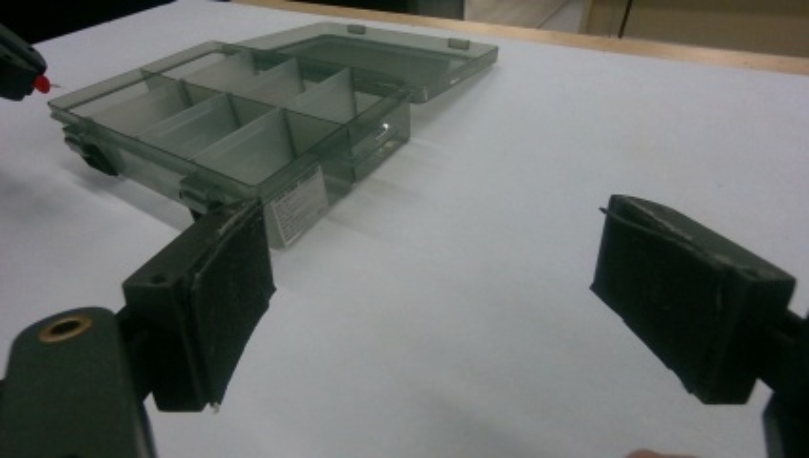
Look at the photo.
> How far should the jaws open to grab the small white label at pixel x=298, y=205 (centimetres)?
Around 3.2 cm, I'd say.
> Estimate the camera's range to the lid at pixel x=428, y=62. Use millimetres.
Roughly 376 mm from the viewpoint.
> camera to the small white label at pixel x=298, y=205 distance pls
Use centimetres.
I'd estimate 20.3 cm.
